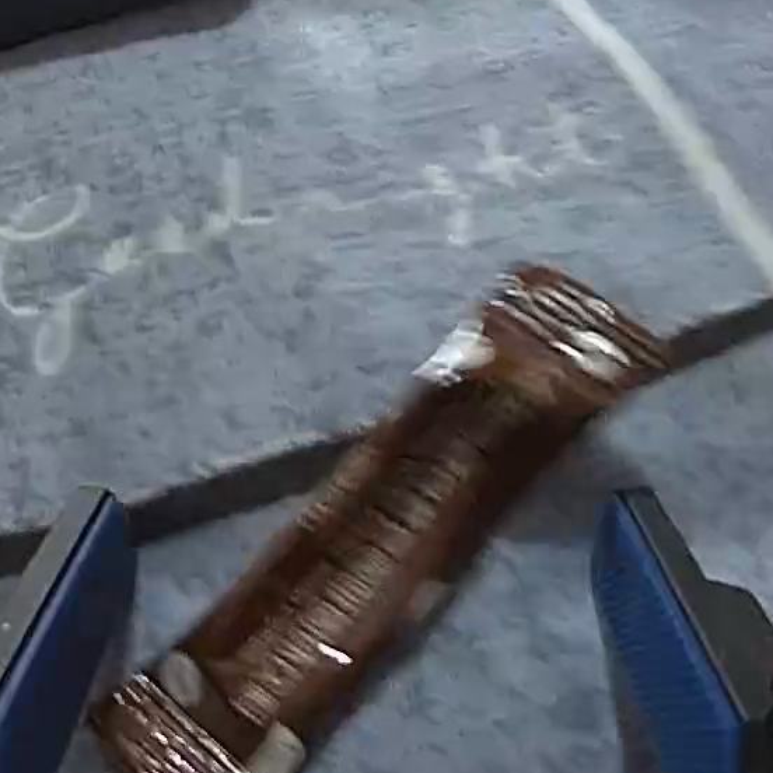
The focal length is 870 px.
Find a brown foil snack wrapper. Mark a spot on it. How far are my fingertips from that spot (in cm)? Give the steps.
Where the fingertips would meet: at (356, 506), depth ≈ 13.1 cm
Brown foil snack wrapper: at (210, 734), depth ≈ 9.8 cm
Ahead = object depth - fingertip depth = 9.8 - 13.1 = -3.3 cm
Right of the fingertips ≈ -1.8 cm
Down from the fingertips ≈ 2.3 cm
Straight-line distance = sqrt(ahead^2 + right^2 + down^2) = sqrt((-3.3)^2 + (-1.8)^2 + 2.3^2) = 4.4 cm
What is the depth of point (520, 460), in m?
0.114
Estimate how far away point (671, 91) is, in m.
0.173
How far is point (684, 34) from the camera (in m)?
0.186
